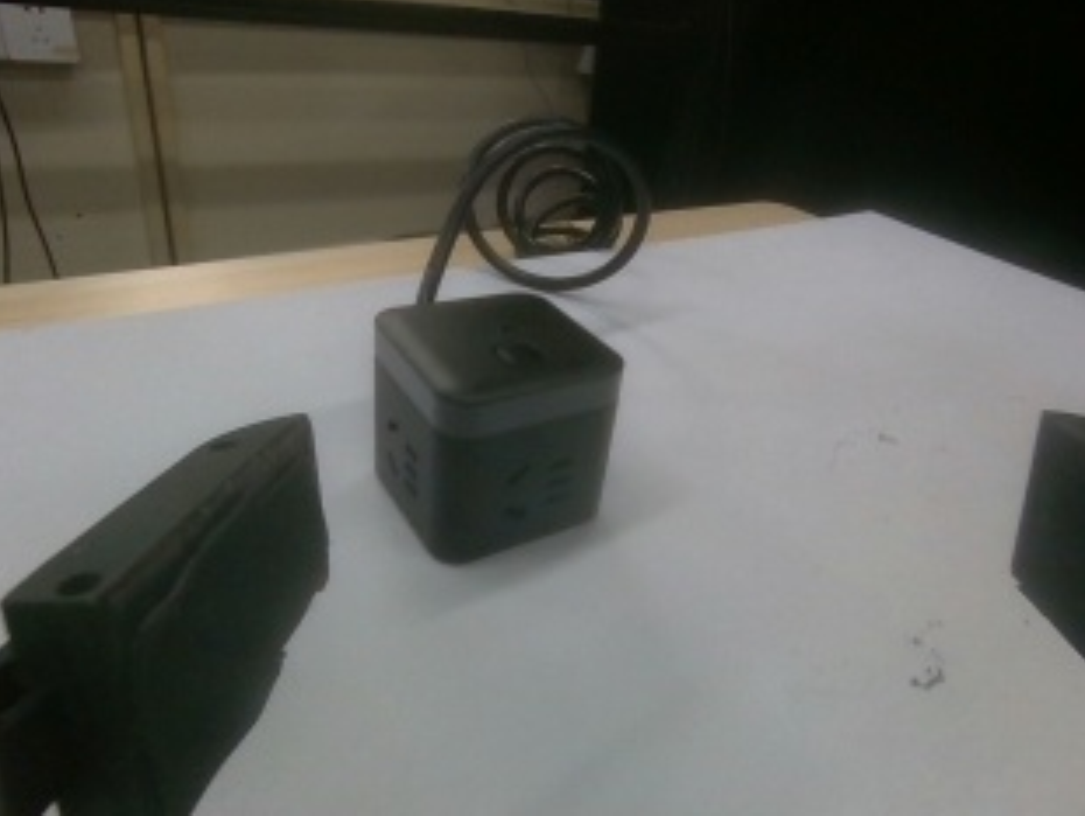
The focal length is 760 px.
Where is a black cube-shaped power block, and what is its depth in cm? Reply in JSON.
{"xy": [495, 376], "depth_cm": 20.6}
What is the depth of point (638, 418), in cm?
30.6
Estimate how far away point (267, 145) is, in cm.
136.2
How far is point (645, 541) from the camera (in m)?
0.24
